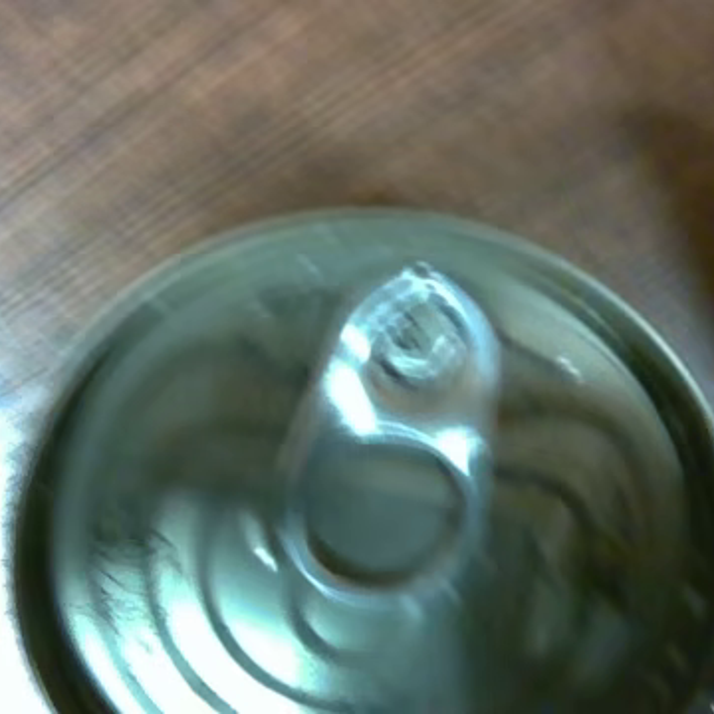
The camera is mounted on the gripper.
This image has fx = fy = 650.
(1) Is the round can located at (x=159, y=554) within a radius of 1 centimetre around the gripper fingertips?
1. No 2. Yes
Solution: 1
